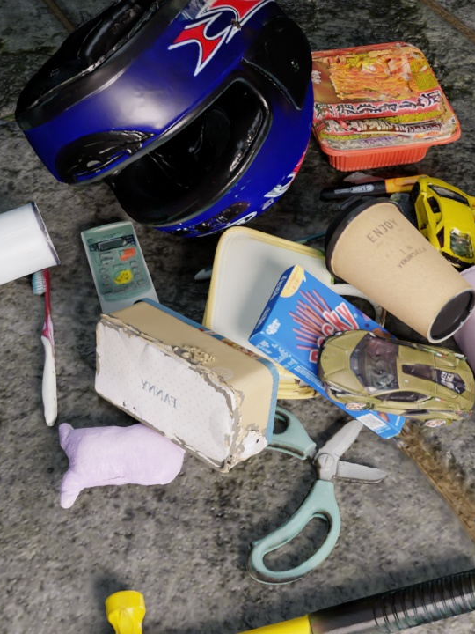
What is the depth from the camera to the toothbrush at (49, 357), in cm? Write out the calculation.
Opposite edges: (39, 271), (52, 426)
True span across the line of sight ~ 14.8 cm
Span in pixels = sqrt((52 - 39)**2 + (426 - 271)**2) = 156 px
Focal length ~ 810 px
Distance = focal length * true span / span in pixels = 810 * 14.8 / 156 = 76.8 cm
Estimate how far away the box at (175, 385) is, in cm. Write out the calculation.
Opposite edges: (96, 327), (271, 435)
True span across the line of sight ~ 17.5 cm
Span in pixels = sqrt((271 - 96)**2 + (435 - 327)**2) = 206 px
Distance = focal length * true span / span in pixels = 810 * 17.5 / 206 = 68.8 cm
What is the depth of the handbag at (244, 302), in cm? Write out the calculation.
Opposite edges: (226, 231), (365, 297)
True span across the line of sight ~ 14.7 cm
Span in pixels = sqrt((365 - 226)**2 + (297 - 231)**2) = 154 px
Distance = focal length * true span / span in pixels = 810 * 14.7 / 154 = 77.3 cm
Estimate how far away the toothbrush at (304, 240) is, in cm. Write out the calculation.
Opposite edges: (194, 278), (324, 232)
True span across the line of sight ~ 14.5 cm
Span in pixels = sqrt((324 - 194)**2 + (278 - 232)**2) = 138 px
Distance = focal length * true span / span in pixels = 810 * 14.5 / 138 = 85.1 cm
